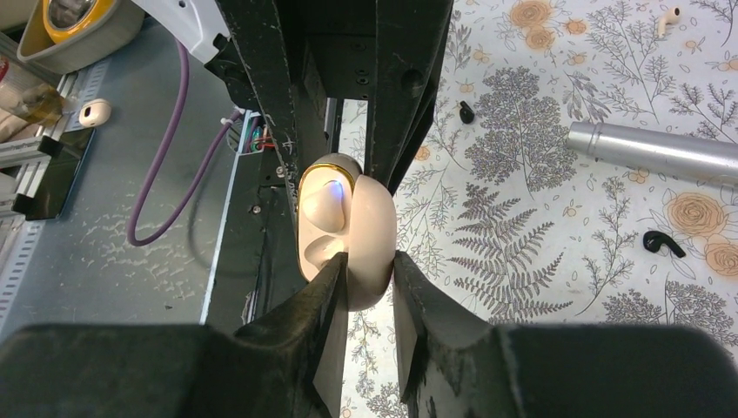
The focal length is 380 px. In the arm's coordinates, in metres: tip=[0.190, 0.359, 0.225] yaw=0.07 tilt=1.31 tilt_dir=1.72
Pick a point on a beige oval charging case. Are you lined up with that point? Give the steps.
Beige oval charging case: pixel (346, 218)
Going straight down, the gripper lands at: (370, 259)
Gap right in the image ~ -0.002 m
Gap up in the image ~ 0.009 m
Image right, in the arm's axes = (cos(yaw), sin(yaw)) = (cos(0.07), sin(0.07)) = (0.998, 0.070)
Image up, in the arm's axes = (-sin(yaw), cos(yaw)) = (-0.070, 0.998)
Move = gap right * image right + gap up * image up = -0.002 * (0.998, 0.070) + 0.009 * (-0.070, 0.998) = (-0.003, 0.009) m
Target = tip + move = (0.190, 0.359) + (-0.003, 0.009) = (0.187, 0.368) m
Distance to move = sqrt((-0.003)**2 + 0.009**2) = 0.009 m
Lined up (within 0.02 m)? 0.009 < 0.02, so yes
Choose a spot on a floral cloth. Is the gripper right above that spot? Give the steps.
Floral cloth: pixel (526, 218)
Going straight down, the gripper lands at: (370, 259)
Gap right in the image ~ 0.085 m
Gap up in the image ~ 0.094 m
Image right, in the arm's axes = (cos(yaw), sin(yaw)) = (cos(0.07), sin(0.07)) = (0.998, 0.070)
Image up, in the arm's axes = (-sin(yaw), cos(yaw)) = (-0.070, 0.998)
Move = gap right * image right + gap up * image up = 0.085 * (0.998, 0.070) + 0.094 * (-0.070, 0.998) = (0.078, 0.100) m
Target = tip + move = (0.190, 0.359) + (0.078, 0.100) = (0.268, 0.459) m
Distance to move = sqrt(0.078**2 + 0.100**2) = 0.127 m
Lined up (within 0.02 m)? 0.127 >= 0.02, so no
